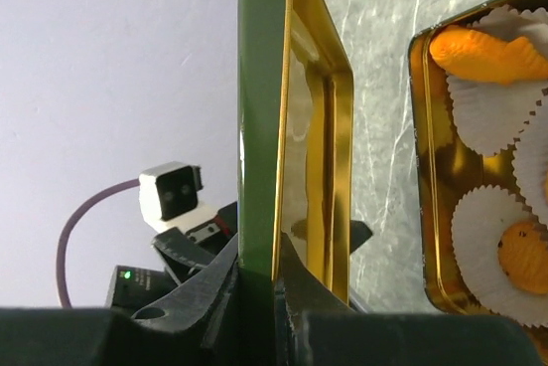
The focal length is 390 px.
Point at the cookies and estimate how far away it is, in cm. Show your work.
Position in the image: (486, 54)
Edge pixels: (488, 81), (495, 37)
Size in the image = sqrt((495 - 488)^2 + (81 - 37)^2) = 45 px
Physical size: about 2.4 cm
Distance = focal length * physical size / size in the image = 390 * 2.4 / 45 = 20.8 cm
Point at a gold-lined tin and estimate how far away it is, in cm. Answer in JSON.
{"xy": [425, 156], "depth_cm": 24.1}
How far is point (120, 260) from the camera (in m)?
0.695
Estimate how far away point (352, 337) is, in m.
0.032
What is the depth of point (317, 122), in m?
0.208
